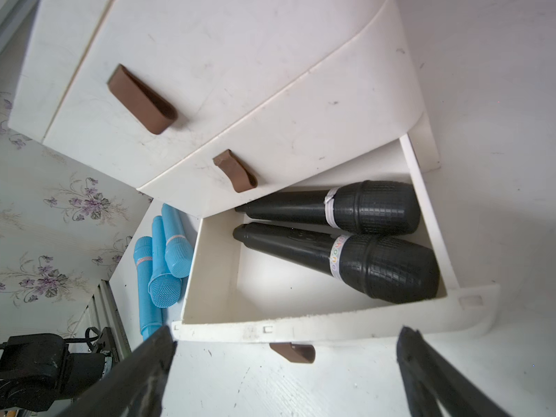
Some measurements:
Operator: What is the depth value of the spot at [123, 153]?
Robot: 0.191 m
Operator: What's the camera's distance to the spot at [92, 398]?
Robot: 0.064 m
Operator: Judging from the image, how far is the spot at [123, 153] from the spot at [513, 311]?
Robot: 0.298 m
